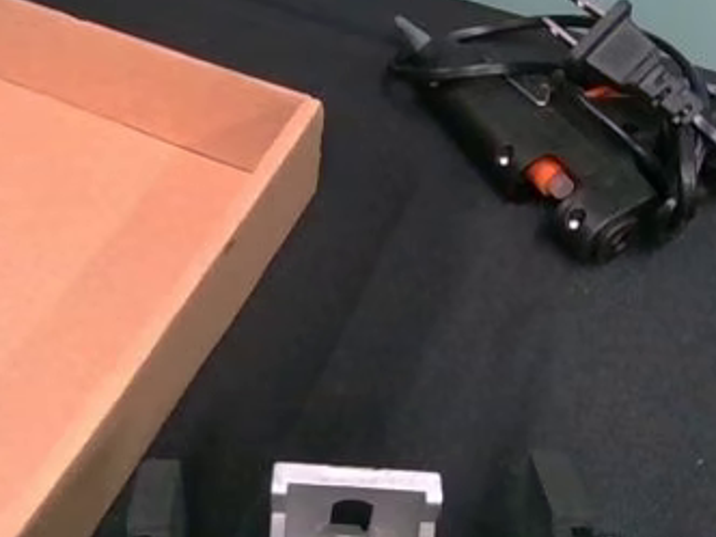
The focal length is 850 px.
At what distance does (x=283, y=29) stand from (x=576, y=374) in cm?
17.8

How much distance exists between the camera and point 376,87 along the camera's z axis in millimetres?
319

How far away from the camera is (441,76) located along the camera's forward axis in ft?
0.95

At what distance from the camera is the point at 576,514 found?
153mm

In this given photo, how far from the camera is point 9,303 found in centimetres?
24.1

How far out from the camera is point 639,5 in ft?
2.15

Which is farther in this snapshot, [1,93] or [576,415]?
[1,93]

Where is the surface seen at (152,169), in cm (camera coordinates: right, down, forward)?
(-6.9, -3.4, 28.0)

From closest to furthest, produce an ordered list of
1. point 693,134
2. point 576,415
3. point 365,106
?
point 576,415 < point 693,134 < point 365,106

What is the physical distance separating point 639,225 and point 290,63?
0.464ft

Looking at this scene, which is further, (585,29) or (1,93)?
(585,29)

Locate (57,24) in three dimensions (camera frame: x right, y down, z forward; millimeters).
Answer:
(-100, -81, 270)

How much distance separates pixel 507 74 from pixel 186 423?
0.518 feet

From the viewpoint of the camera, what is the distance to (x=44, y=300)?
0.24 metres

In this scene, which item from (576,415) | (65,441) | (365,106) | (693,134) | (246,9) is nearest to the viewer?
(65,441)

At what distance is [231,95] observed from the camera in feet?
0.87

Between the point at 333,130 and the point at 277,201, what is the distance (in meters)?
0.07

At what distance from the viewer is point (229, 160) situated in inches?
11.15

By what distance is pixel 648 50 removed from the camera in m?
0.26

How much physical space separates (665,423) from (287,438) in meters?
0.10

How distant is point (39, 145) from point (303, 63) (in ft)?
0.34

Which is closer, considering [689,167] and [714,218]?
[689,167]

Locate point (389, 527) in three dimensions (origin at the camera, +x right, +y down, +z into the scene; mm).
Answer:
(7, 57, 194)
